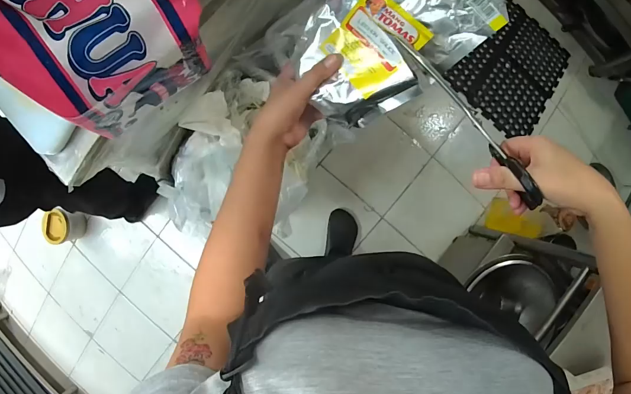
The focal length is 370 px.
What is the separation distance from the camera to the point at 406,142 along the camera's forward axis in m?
1.33

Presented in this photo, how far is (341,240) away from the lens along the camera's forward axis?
129.8 cm

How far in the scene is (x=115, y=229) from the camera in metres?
1.32

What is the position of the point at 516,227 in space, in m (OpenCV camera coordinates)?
(0.748, 0.097, 1.206)

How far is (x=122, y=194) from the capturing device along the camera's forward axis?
1.15 m

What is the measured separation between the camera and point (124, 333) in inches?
51.08

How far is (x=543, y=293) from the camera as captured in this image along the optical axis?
32.64 inches

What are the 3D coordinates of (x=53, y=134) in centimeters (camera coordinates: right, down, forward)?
(-39.7, -10.6, 44.6)

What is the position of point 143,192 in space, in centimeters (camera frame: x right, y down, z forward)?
(-63.6, -2.5, 125.0)

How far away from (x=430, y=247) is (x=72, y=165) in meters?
1.17

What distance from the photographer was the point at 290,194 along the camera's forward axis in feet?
2.39

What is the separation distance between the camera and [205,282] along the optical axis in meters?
0.37

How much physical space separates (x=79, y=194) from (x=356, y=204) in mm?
927

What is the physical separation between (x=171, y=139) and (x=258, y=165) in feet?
1.69

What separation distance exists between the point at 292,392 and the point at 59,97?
0.993 feet

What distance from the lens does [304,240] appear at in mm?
1289
